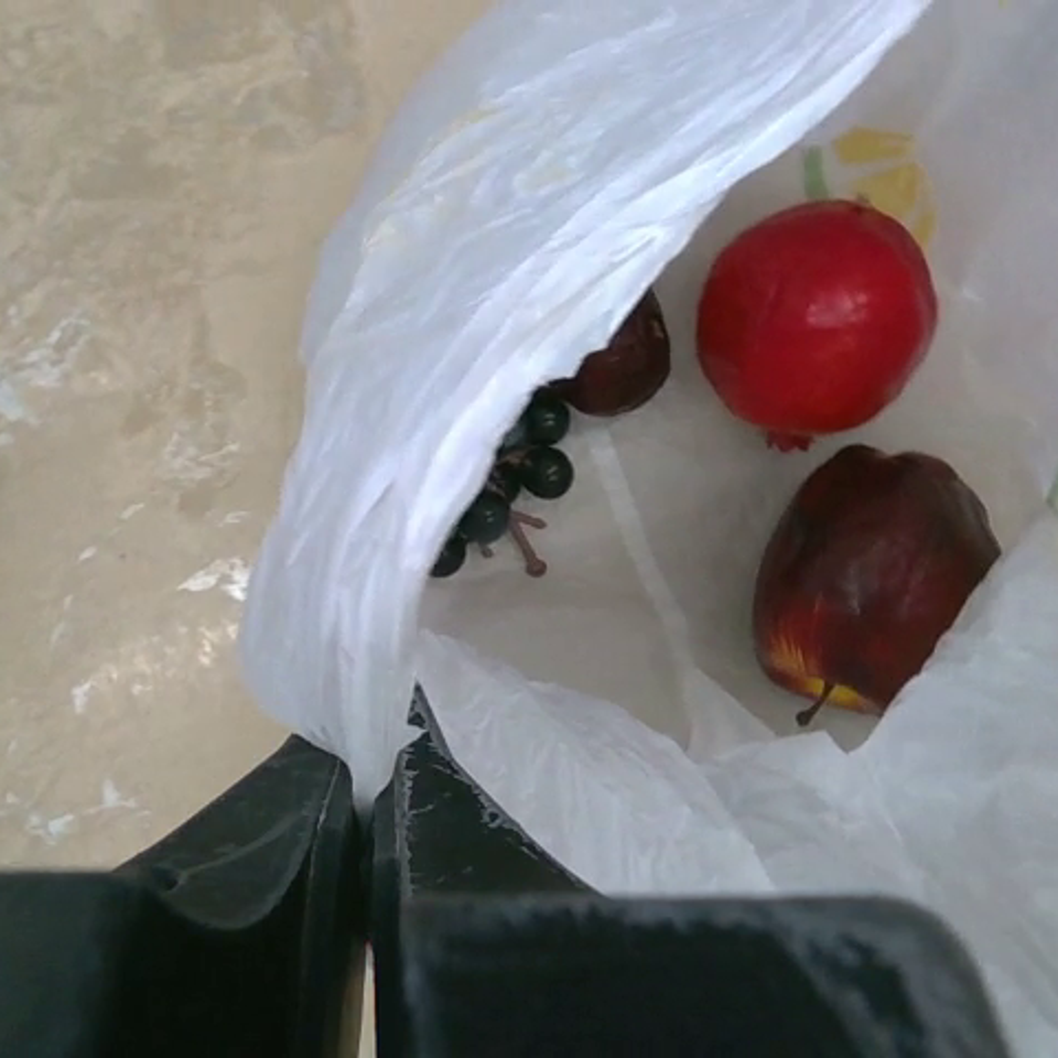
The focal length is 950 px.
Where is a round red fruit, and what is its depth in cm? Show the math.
Position in the image: (816, 316)
Edges: (775, 214), (855, 427)
Size in the image = √((855 − 775)² + (427 − 214)²) = 228 px
True size ≈ 7.2 cm
Distance from the camera = focal length × true size ÷ size in the image = 950 × 7.2 ÷ 228 = 30.0 cm
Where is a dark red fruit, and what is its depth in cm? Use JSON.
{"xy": [871, 574], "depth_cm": 28.7}
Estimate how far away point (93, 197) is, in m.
0.352
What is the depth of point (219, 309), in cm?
35.1
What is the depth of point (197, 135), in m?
0.354
